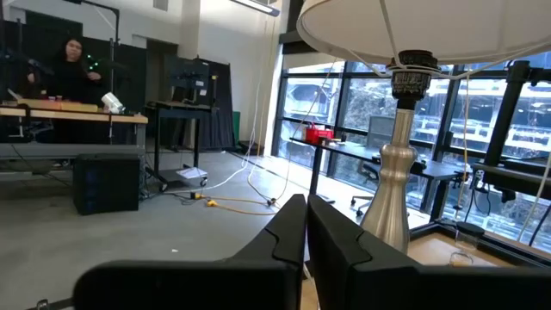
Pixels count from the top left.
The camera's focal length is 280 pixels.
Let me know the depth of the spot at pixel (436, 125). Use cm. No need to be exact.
about 335 cm
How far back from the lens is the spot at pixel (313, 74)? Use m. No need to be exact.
about 4.75 m
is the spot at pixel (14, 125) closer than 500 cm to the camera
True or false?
true
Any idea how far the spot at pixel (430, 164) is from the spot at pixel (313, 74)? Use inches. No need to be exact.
about 118 in
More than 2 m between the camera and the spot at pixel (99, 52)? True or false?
true
